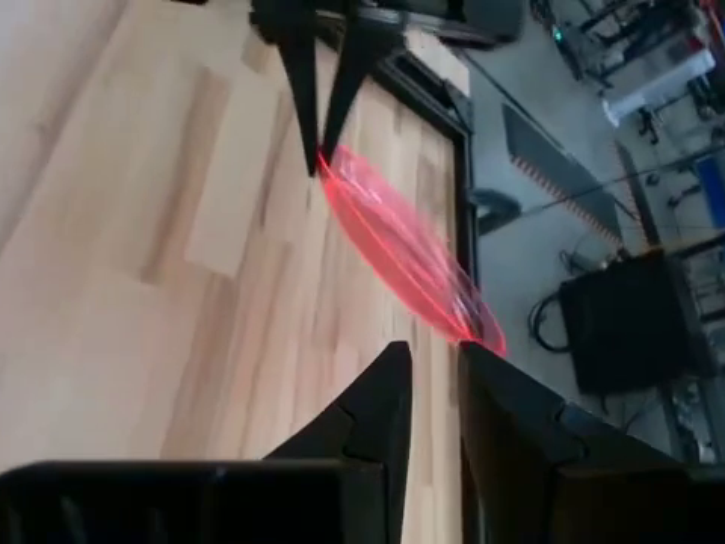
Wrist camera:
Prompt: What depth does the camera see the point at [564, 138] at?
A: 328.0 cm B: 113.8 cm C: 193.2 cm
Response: A: 328.0 cm

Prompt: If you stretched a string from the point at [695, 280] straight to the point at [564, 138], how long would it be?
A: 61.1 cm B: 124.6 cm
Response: B: 124.6 cm

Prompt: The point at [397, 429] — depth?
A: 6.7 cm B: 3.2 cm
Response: A: 6.7 cm

